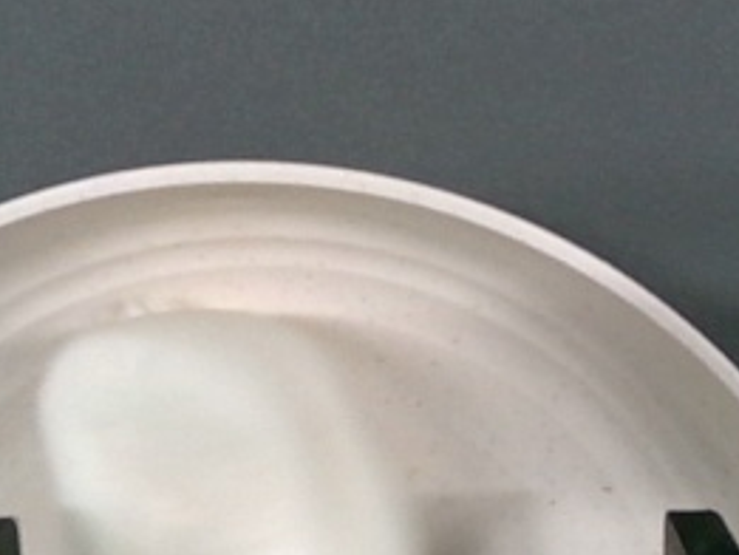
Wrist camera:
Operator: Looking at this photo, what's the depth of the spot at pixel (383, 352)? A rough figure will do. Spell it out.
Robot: Eighteen centimetres.
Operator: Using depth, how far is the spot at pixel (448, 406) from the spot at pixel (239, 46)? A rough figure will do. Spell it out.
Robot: Seven centimetres.
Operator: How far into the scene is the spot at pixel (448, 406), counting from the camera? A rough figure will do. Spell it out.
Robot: Eighteen centimetres.
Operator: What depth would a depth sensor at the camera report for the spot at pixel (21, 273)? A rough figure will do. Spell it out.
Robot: Seventeen centimetres.
